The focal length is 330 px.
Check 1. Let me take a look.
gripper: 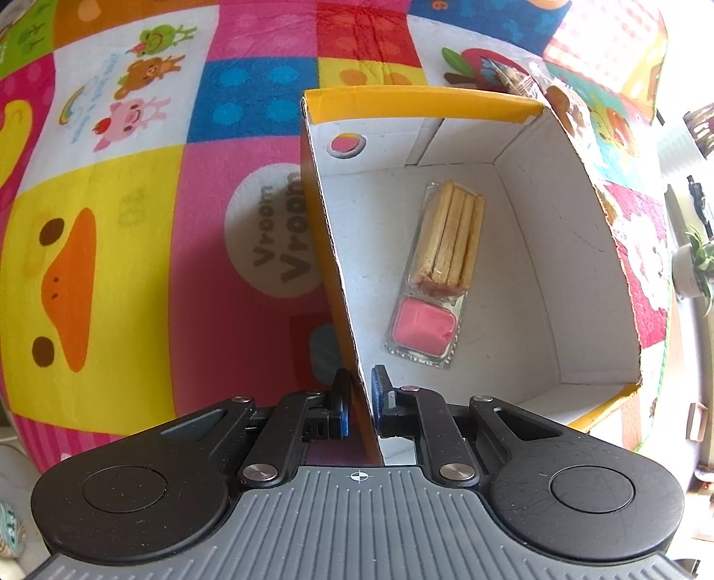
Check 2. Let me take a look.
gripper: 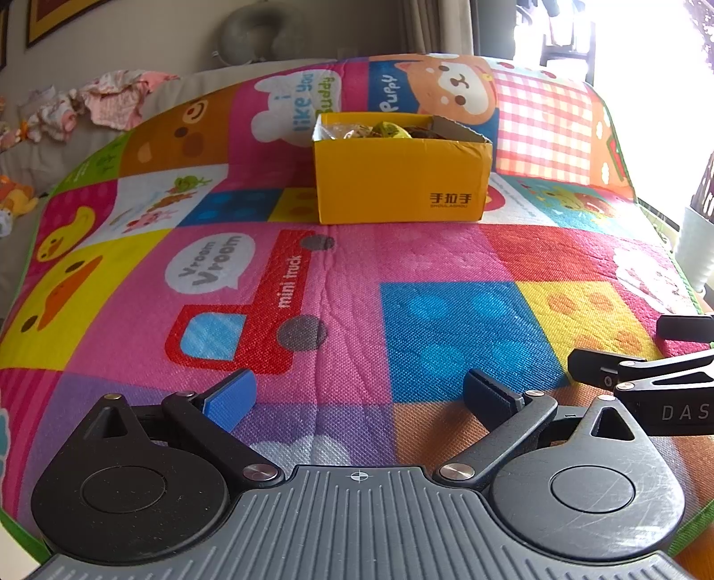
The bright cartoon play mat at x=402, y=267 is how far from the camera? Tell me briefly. Depth: 0.237m.
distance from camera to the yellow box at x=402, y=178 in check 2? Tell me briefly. I'd say 0.270m.
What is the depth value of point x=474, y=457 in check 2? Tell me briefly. Roughly 0.065m.
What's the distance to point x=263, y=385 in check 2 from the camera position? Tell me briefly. About 0.153m.
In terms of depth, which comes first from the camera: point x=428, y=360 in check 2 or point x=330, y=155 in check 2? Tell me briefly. Going with point x=428, y=360 in check 2.
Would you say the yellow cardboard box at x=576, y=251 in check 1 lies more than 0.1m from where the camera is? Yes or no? yes
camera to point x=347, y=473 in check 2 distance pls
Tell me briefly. Approximately 0.062m.
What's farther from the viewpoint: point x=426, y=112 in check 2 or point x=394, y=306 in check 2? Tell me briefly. Point x=426, y=112 in check 2 is the more distant one.
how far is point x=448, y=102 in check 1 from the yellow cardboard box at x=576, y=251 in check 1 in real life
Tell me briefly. About 0.115m, straight-line.
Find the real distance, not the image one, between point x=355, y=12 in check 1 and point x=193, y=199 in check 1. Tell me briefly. I get 0.264m.
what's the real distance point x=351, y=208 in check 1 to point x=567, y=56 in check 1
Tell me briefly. I get 0.420m.
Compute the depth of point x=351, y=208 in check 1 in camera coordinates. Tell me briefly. It's roughly 0.204m from the lens.
